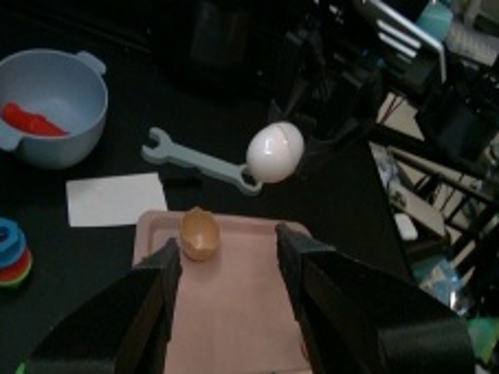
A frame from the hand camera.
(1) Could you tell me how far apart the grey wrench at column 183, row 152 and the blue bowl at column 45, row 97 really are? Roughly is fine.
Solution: Just about 17 cm.
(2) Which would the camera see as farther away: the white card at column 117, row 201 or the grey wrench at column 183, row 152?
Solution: The grey wrench is more distant.
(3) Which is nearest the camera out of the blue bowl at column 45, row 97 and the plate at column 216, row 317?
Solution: The plate.
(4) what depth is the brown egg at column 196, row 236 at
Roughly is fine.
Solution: About 35 cm from the camera.
